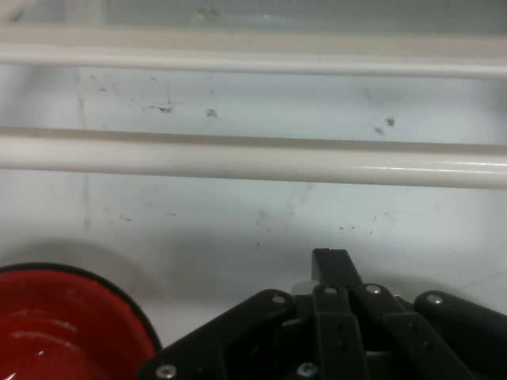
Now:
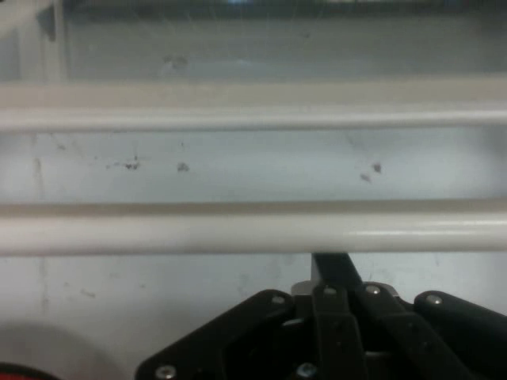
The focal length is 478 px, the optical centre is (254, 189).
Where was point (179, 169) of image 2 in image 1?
[208, 115]
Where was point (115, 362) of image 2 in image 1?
[146, 275]
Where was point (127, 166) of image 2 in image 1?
[161, 109]
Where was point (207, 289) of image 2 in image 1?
[229, 219]
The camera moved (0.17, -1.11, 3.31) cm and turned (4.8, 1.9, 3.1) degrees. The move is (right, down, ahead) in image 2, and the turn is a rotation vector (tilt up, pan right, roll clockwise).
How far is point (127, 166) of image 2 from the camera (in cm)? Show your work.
Match in image 1: (161, 109)
Lens distortion: small
Corrected for the turn = (161, 109) rotated by (-4.8, -1.9, -3.1) degrees = (142, 155)
Parallax in x = 142 - 127 = 15 px
Pixels from centre = 142 - 254 = -112 px
Depth = (focal length * move right - pixels from centre * move ahead) / parallax = (478 * 0.17 - (-112) * 3.31) / 15 = (81.26 - (-370.72)) / 15 = 451.98 / 15 = 30.1 cm
